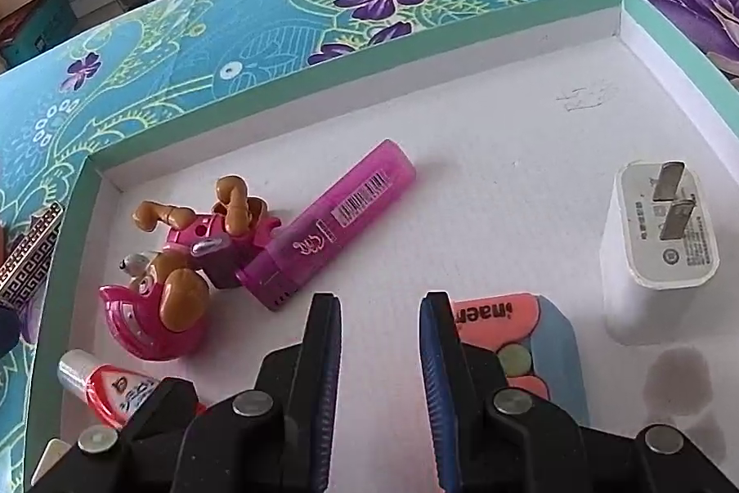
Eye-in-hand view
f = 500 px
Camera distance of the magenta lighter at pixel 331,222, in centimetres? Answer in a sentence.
The magenta lighter at pixel 331,222 lies at roughly 18.5 centimetres from the camera.
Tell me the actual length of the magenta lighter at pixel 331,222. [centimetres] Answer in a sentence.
The longest measurement of the magenta lighter at pixel 331,222 is around 7.9 centimetres.
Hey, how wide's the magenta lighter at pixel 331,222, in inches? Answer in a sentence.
The magenta lighter at pixel 331,222 is roughly 0.8 inches across.
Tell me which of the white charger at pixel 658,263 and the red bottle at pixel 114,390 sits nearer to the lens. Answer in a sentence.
The nearer to the camera, of the white charger at pixel 658,263 and the red bottle at pixel 114,390, is the white charger.
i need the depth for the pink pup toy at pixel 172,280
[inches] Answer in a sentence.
The camera sees the pink pup toy at pixel 172,280 at a depth of 6.3 inches.
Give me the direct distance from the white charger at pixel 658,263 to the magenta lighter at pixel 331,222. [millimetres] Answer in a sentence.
The distance from the white charger at pixel 658,263 to the magenta lighter at pixel 331,222 is 115 millimetres.
